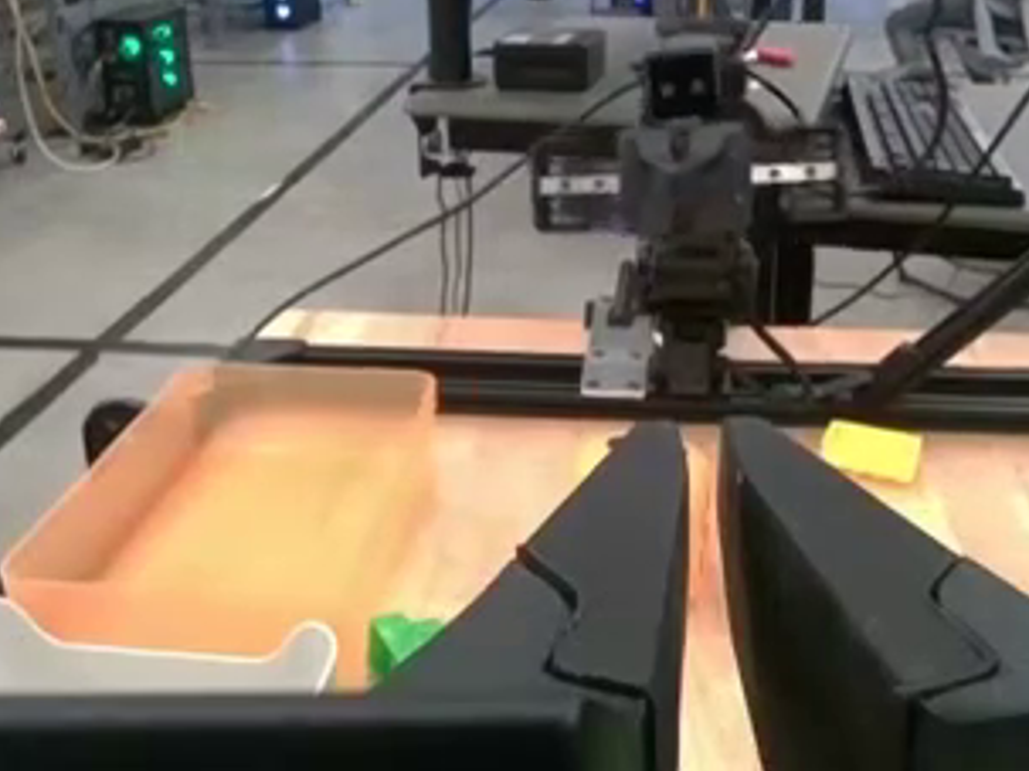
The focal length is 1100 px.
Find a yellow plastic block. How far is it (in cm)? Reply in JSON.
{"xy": [894, 450], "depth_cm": 77.0}
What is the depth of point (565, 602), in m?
0.07
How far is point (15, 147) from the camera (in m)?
4.18
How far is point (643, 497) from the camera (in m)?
0.09
